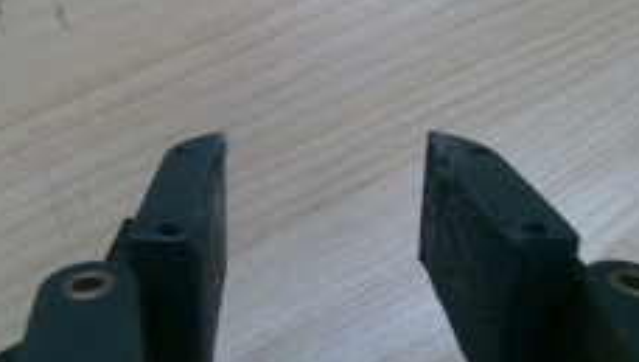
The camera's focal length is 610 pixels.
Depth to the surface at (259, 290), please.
About 157 mm.

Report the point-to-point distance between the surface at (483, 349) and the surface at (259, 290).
About 80 mm.

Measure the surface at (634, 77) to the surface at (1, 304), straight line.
About 195 mm.

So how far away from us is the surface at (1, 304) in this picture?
About 153 mm.

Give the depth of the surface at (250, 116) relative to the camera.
About 186 mm.

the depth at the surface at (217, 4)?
About 211 mm.

